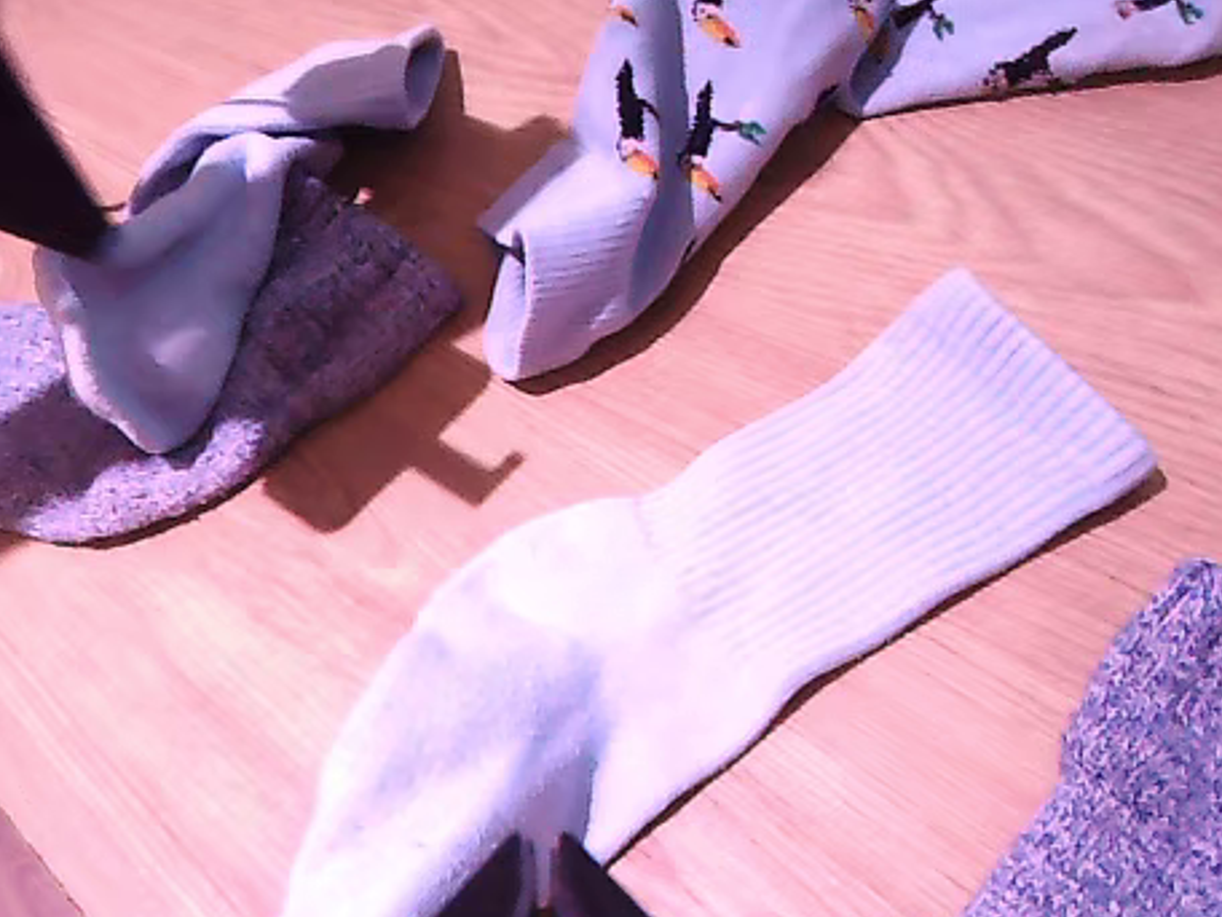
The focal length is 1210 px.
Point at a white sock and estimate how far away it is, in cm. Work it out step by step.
Pixel: (625, 639)
Edge pixels: (290, 888), (1047, 348)
Apparent span = √((1047 − 290)² + (888 − 348)²) = 930 px
Actual span ≈ 20.1 cm
Depth = focal length × actual span / apparent span = 1210 × 20.1 / 930 = 26.2 cm
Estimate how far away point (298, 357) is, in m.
0.344
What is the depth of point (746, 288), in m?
0.326
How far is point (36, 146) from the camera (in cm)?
25.8
